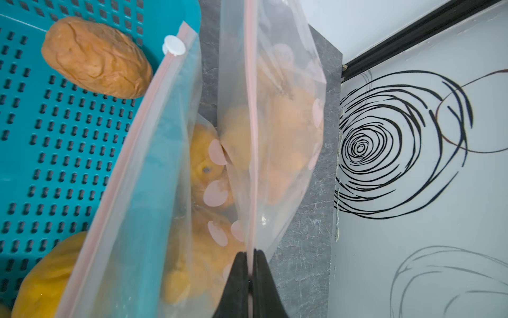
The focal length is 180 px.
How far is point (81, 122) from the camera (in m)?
0.192
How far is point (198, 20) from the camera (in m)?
0.162
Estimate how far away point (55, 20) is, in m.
0.181
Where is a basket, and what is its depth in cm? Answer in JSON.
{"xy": [64, 126], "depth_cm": 18.7}
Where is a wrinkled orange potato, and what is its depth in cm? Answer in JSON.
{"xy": [87, 50], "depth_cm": 16.4}
